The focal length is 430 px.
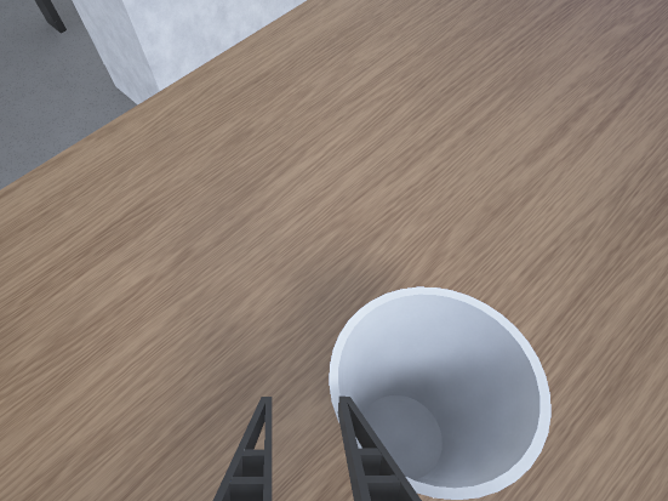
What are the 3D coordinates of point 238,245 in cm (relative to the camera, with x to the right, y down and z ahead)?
(-6.8, -0.3, 29.9)

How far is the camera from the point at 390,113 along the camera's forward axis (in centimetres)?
36.8

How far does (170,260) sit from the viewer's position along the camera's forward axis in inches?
11.52

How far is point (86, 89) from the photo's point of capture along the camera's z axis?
154.2 cm

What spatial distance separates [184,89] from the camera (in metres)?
0.395

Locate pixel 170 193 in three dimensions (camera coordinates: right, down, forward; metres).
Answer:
(-0.129, -0.044, 0.326)

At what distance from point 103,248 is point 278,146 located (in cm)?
15.6

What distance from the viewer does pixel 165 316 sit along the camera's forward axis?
0.269 meters

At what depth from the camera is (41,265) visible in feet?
0.956

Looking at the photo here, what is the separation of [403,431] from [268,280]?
0.121 meters

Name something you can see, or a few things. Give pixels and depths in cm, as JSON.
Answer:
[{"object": "cup", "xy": [444, 390], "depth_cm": 21.1}]

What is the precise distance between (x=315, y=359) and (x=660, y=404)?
17.7cm

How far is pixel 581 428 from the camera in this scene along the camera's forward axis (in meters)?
0.235

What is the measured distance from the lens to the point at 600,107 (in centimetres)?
36.4
